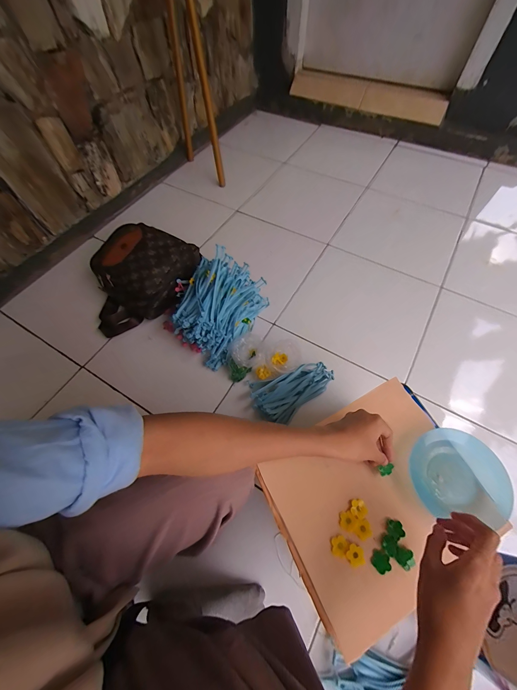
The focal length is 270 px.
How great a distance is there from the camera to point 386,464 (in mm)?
383

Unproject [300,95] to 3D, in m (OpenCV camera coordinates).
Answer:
(0.205, -1.217, 1.315)

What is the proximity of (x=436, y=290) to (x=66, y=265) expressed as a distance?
1.235 m

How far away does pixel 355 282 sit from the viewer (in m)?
0.980

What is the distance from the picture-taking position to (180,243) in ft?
2.547

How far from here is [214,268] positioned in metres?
0.667

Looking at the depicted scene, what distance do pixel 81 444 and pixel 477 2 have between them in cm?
169.5

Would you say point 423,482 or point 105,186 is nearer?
point 423,482

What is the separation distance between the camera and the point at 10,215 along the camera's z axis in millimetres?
765

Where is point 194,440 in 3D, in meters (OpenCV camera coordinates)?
(-0.066, 0.098, 0.277)

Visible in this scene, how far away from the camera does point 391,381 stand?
46.0 centimetres

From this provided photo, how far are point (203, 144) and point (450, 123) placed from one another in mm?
1053

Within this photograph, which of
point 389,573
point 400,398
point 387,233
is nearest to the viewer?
point 389,573

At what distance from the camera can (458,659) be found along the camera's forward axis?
0.223 m

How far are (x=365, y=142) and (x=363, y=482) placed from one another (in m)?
1.451

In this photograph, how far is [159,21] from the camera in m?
0.878

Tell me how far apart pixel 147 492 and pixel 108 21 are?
1.144 metres

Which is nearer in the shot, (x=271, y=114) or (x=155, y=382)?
(x=155, y=382)

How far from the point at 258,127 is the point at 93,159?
2.665 ft

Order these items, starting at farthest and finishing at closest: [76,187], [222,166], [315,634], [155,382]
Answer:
[222,166], [76,187], [155,382], [315,634]

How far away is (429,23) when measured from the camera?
3.286 feet

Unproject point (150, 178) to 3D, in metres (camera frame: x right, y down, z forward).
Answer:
(-0.429, -0.660, 1.066)

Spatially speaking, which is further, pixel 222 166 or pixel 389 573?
pixel 222 166
